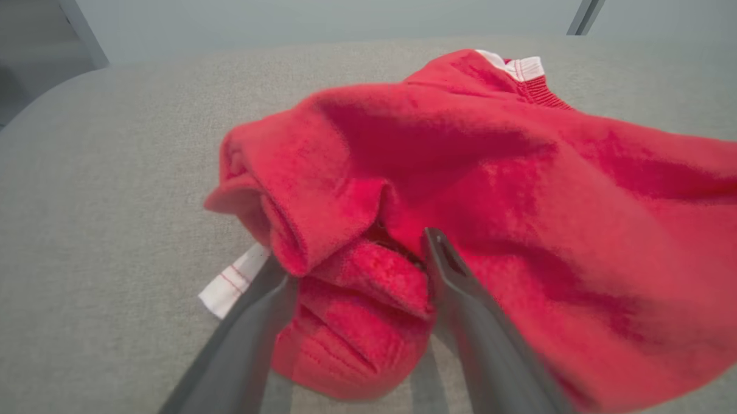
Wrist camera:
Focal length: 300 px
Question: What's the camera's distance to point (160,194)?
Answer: It's about 170 millimeters away.

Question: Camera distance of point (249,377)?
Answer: The depth is 64 millimeters.

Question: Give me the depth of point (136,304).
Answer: Depth: 133 millimeters.

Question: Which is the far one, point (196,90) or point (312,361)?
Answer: That would be point (196,90).

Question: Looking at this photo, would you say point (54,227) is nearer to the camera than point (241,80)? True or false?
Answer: True.

